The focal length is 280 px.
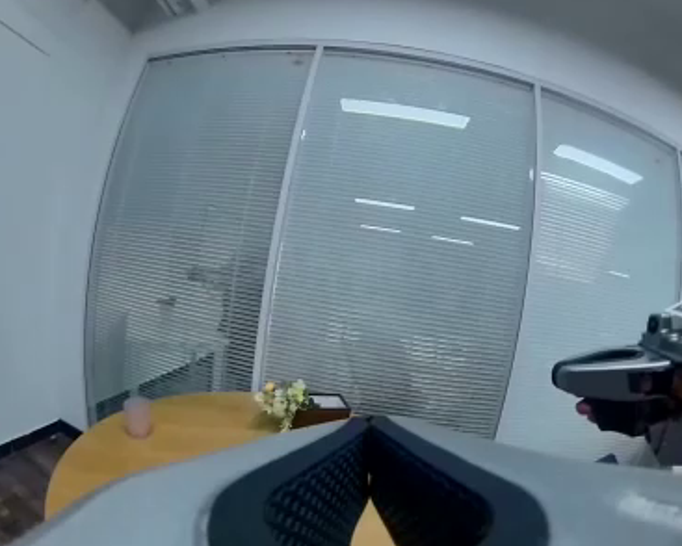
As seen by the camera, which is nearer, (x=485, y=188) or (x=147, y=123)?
(x=485, y=188)

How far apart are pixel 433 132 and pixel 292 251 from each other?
2.843ft

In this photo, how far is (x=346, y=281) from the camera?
1216 mm

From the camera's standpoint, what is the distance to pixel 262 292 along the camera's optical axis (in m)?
1.25

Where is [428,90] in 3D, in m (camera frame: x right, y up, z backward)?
(0.418, 0.927, -1.229)

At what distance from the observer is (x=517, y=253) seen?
1139mm

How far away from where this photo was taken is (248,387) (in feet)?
4.06

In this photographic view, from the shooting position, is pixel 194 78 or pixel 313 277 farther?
pixel 194 78

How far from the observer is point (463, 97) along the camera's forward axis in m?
1.21

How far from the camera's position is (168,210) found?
1.35 metres

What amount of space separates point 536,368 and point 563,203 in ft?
2.73

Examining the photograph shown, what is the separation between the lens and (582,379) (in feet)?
0.59

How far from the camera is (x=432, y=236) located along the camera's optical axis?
1.19 metres

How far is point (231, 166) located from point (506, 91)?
1463mm

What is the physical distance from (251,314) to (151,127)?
1.26 metres

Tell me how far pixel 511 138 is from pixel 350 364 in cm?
134.7

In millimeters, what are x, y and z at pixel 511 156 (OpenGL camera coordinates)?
(818, 578, -1166)

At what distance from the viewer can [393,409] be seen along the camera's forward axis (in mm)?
1161

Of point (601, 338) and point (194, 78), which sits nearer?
point (601, 338)

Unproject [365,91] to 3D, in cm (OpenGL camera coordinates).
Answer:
(10.3, 90.3, -126.2)

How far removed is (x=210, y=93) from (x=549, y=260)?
76.90 inches
